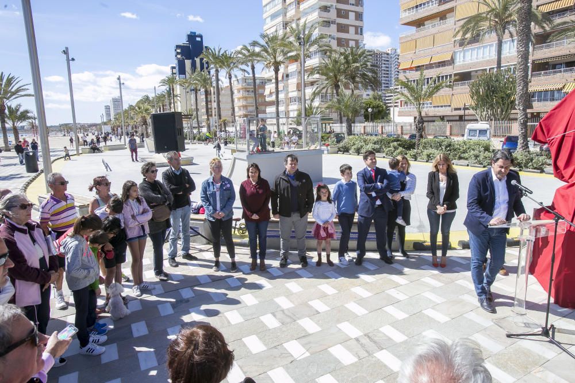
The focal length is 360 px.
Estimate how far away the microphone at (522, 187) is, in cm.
401.6
